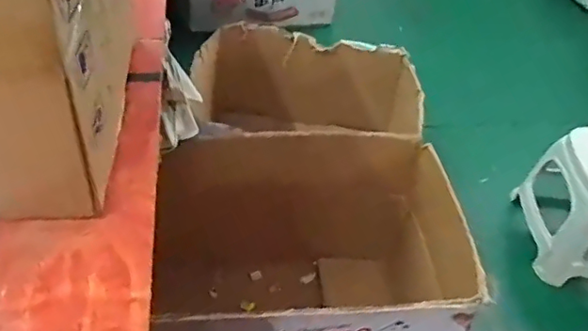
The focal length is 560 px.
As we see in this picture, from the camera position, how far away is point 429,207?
1.095 m

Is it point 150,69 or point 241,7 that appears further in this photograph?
point 241,7

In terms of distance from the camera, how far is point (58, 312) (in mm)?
482

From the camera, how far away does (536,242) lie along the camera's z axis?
1.378m

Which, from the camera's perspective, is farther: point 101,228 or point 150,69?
point 150,69

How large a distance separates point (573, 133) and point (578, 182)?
14.5 centimetres

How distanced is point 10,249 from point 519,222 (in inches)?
50.76

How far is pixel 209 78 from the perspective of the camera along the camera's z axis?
143.6 centimetres

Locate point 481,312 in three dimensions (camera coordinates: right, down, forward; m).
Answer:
(0.422, 0.325, 1.308)

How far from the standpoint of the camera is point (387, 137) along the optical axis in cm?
109.0

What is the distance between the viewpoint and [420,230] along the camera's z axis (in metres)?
1.118

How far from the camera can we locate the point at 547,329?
131.3cm

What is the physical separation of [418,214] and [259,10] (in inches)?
42.13

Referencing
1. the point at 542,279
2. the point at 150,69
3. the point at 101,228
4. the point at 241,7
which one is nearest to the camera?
the point at 101,228

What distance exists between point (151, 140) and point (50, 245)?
0.163 meters

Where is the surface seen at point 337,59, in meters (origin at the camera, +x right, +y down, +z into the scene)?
(0.116, -0.289, 1.484)

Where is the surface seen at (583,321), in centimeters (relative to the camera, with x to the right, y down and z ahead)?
(66.7, 35.2, 134.0)

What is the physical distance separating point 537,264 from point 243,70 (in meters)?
0.903

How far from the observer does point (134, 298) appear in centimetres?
49.9

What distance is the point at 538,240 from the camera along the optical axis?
4.496ft

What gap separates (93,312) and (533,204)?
1.228 m

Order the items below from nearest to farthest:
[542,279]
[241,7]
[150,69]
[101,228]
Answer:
[101,228]
[150,69]
[542,279]
[241,7]

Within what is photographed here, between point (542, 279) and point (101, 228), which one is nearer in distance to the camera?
point (101, 228)
